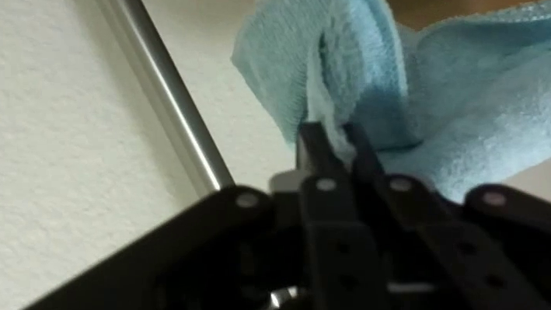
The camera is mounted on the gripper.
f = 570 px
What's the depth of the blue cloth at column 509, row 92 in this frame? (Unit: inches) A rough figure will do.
7
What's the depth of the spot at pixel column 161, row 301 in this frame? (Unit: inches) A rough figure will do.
4
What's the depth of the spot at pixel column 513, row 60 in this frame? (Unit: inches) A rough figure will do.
7
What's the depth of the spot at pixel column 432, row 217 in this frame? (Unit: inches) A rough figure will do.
5
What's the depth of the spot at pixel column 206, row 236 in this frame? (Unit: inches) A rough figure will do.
4
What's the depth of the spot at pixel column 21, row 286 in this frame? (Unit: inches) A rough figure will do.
11
